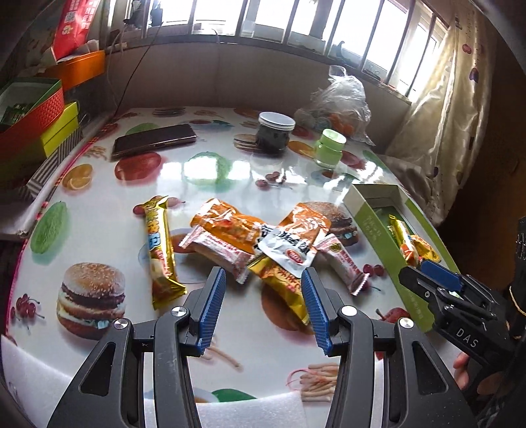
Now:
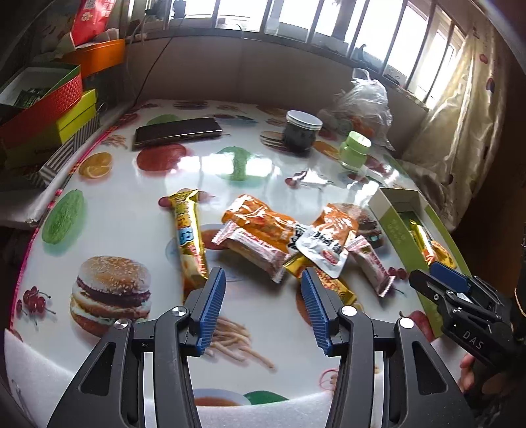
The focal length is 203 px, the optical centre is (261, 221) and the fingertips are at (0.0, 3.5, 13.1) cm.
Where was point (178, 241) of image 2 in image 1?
[148, 246]
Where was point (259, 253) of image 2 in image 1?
[222, 255]
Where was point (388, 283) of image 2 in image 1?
[362, 281]
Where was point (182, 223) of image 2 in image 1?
[151, 229]
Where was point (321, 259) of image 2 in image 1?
[285, 259]
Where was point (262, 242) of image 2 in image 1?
[226, 245]
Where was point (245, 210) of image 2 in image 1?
[213, 213]
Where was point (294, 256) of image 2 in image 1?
[258, 257]
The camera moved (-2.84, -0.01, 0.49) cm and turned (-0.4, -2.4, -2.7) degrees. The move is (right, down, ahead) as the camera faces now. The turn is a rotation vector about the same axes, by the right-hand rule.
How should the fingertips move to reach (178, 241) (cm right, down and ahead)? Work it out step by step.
Same point in image 1: (148, 246)
Lens distortion: too large to triangulate
Depth ≈ 17.5 cm
Right of the camera ≈ -7.6 cm
Down from the camera ≈ 1.9 cm
Offset = (right, down, depth) - fingertips = (-7.6, 1.9, 17.5) - (0.0, 3.5, 13.1) = (-7.6, -1.6, 4.4) cm
If I closed now, would that point be between the fingertips? no
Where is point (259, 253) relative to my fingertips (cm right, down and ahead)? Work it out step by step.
Same point in image 1: (222, 255)
Lens distortion: small
Without the rotation = (222, 255) rotated by (0.4, 2.4, 2.7) degrees = (229, 252)
Parallax in x = 229 - 259 = -30 px
Pixels from centre = 229 - 261 = -32 px
Depth = (focal length * move right - pixels from centre * move ahead) / parallax = (203 * (-2.84) - (-32) * 0.49) / (-30) = (-576.52 - (-15.68)) / (-30) = -560.84 / (-30) = 18.7 cm
Right of the camera = (x - centre x) * depth / focal length = (259 - 261) * 18.7 / 203 = -0.2 cm
Down from the camera = (y - centre y) * depth / focal length = (253 - 221) * 18.7 / 203 = 2.9 cm
Offset = (right, down, depth) - fingertips = (-0.2, 2.9, 18.7) - (0.0, 3.5, 13.1) = (-0.2, -0.6, 5.6) cm
If I closed now, would that point be between the fingertips? no
